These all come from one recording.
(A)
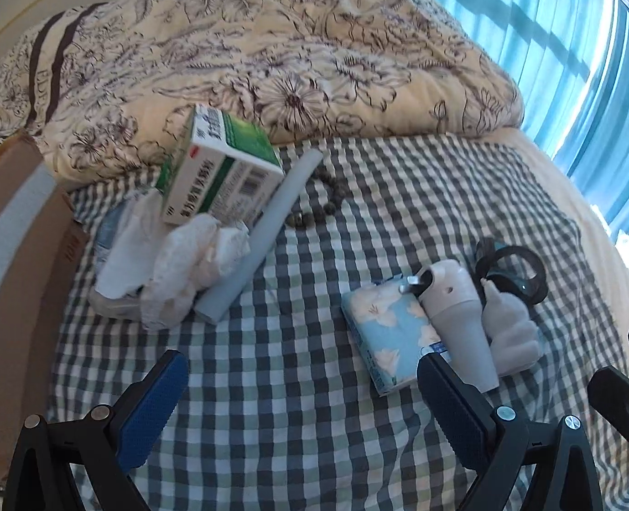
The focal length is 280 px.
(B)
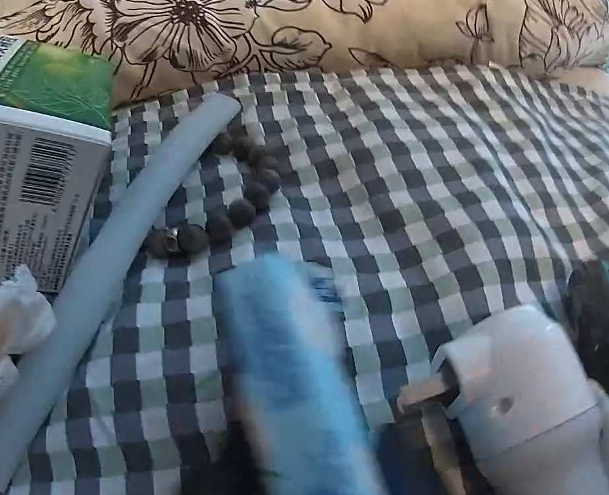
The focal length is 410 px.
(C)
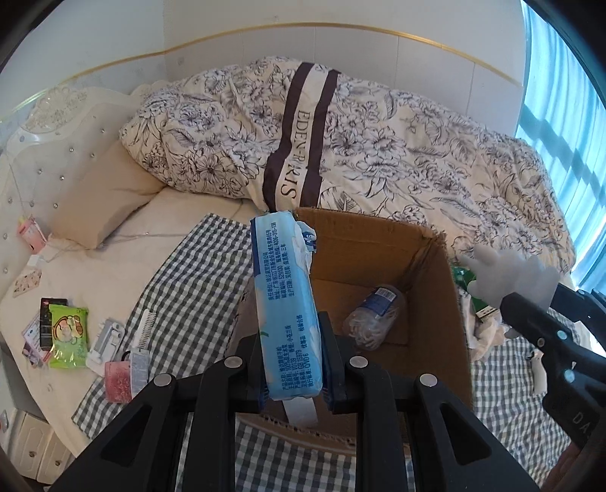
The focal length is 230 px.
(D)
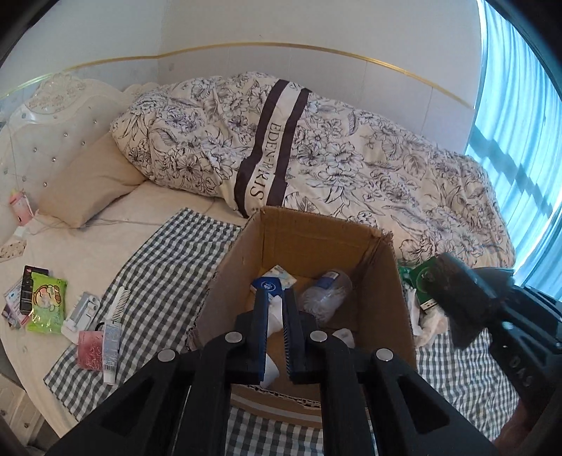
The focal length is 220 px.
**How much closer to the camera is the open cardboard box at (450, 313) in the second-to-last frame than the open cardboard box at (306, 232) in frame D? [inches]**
5.6 inches.

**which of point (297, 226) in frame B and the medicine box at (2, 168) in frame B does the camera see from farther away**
Point (297, 226) in frame B.

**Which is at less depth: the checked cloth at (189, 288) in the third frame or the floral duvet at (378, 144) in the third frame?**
The checked cloth.

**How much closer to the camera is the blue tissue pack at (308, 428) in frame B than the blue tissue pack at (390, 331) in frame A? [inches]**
3.9 inches.

